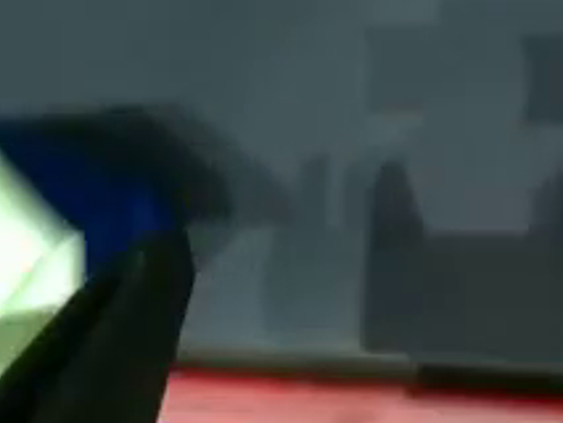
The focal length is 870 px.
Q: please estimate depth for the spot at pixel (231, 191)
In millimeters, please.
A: 258 millimeters
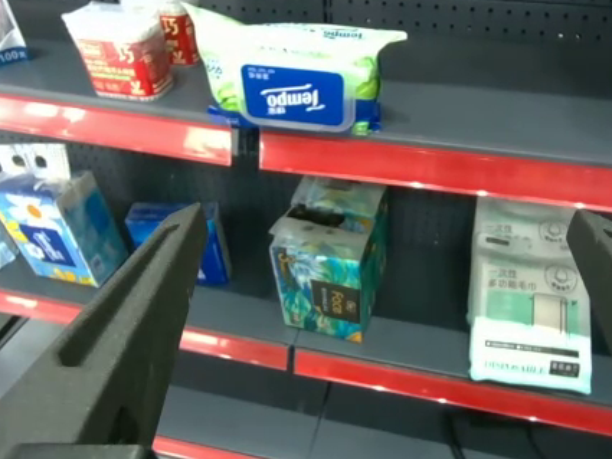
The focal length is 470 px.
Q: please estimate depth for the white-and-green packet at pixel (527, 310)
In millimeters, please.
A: 682 millimeters
